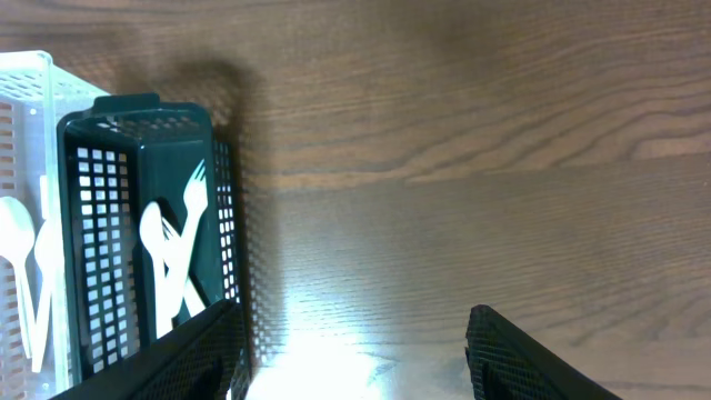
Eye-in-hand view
Compute the lateral displacement of the black container @ (134, 143) from the center of the fingertips. -> left 21.8 cm
Lateral offset, tool tip to the white basket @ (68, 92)? -> left 24.3 cm
What's the approach-axis offset to the white basket from the fingertips? -> 23.9 cm
From what the wrist cam shows, up or down to be dead-on the white basket? -> up
Could you estimate how far the black container @ (134, 143) is from the camera? -> 35.5 cm
